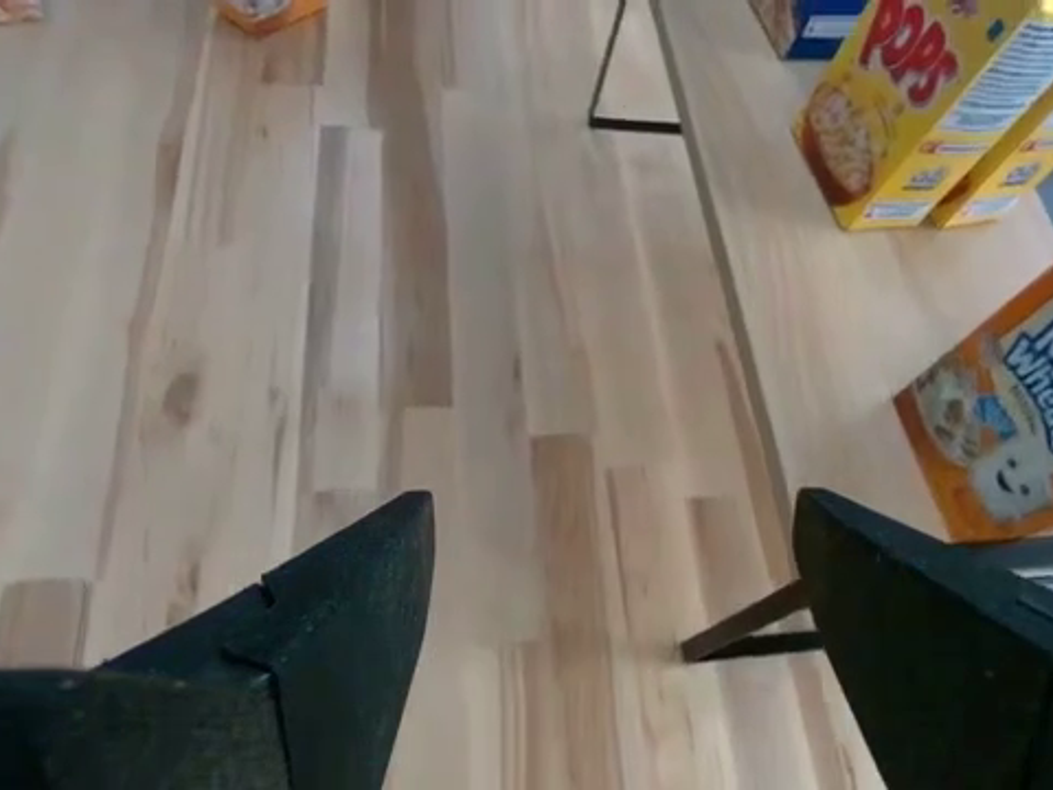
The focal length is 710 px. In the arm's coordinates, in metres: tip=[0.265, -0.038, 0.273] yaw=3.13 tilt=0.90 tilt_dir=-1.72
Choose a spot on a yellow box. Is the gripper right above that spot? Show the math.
Yellow box: at (944, 66)
Spot straight below the gripper: (475, 716)
Offset right in the picture ≈ 0.154 m
Offset up in the picture ≈ 0.215 m
Picture right, in the arm's axes = (cos(yaw), sin(yaw)) = (cos(3.13), sin(3.13)) = (-1.000, 0.012)
Picture up, in the arm's axes = (-sin(yaw), cos(yaw)) = (-0.012, -1.000)
Move = offset right * picture right + offset up * picture up = 0.154 * (-1.000, 0.012) + 0.215 * (-0.012, -1.000) = (-0.157, -0.213) m
Target = tip + move = (0.265, -0.038) + (-0.157, -0.213) = (0.108, -0.251) m
Length of the move = sqrt((-0.157)^2 + (-0.213)^2) = 0.265 m
Lined up (within 0.02 m)? 0.265 >= 0.02, so no
